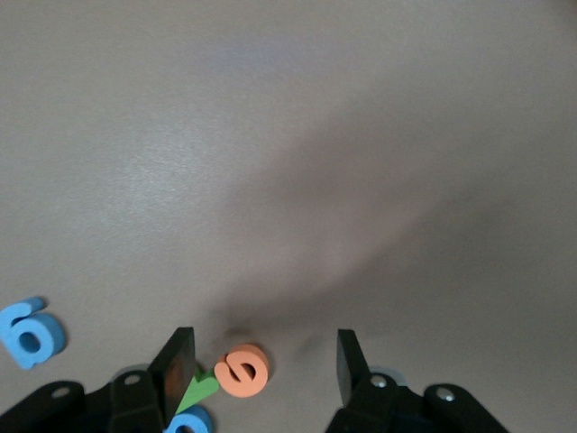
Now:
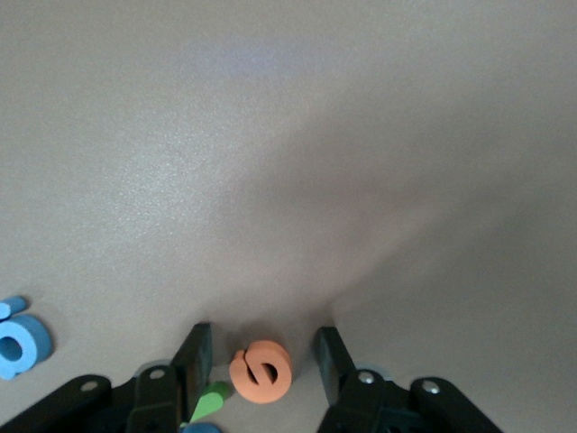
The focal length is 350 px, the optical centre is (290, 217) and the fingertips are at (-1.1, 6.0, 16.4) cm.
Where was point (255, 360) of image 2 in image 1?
[236, 361]
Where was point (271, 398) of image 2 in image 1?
[252, 392]
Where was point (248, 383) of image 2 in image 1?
[231, 381]
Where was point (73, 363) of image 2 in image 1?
[83, 356]
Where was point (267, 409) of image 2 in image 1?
[249, 401]
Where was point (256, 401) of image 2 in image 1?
[238, 395]
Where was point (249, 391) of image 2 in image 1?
[232, 387]
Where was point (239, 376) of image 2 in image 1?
[222, 375]
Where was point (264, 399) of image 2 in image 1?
[245, 393]
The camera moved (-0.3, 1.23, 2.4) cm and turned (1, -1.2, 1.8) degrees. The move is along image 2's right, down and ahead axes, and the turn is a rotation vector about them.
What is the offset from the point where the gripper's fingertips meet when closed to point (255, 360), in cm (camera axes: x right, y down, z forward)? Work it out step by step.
Same point in image 1: (236, 361)
Lens distortion: small
With the camera's turn undone = (236, 361) rotated by (-1, 1.2, -1.8) degrees = (248, 369)
Disparity in y = 369 - 360 = 9 px, too small to triangulate
Estimated depth: about 14.3 cm
Right of the camera = (x - centre x) * depth / focal length = (255 - 290) * 14.3 / 350 = -1.4 cm
Down from the camera = (y - centre y) * depth / focal length = (360 - 217) * 14.3 / 350 = 5.8 cm
From the fingertips = (right, down, depth) - fingertips = (-1.4, 5.8, 14.3) - (-1.1, 6.0, 16.4) = (-0.3, -0.2, -2.1) cm
Between the fingers? yes
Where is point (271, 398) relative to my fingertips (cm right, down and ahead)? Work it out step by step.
Same point in image 1: (252, 392)
Lens distortion: small
With the camera's turn undone = (252, 392) rotated by (-1, 1.2, -1.8) degrees = (265, 400)
Disparity in x = 265 - 271 = -6 px, too small to triangulate
Estimated depth: about 14.4 cm
Right of the camera = (x - centre x) * depth / focal length = (271 - 290) * 14.4 / 350 = -0.8 cm
Down from the camera = (y - centre y) * depth / focal length = (398 - 217) * 14.4 / 350 = 7.4 cm
From the fingertips = (right, down, depth) - fingertips = (-0.8, 7.4, 14.4) - (-1.1, 6.0, 16.4) = (0.3, 1.4, -2.0) cm
Between the fingers? maybe
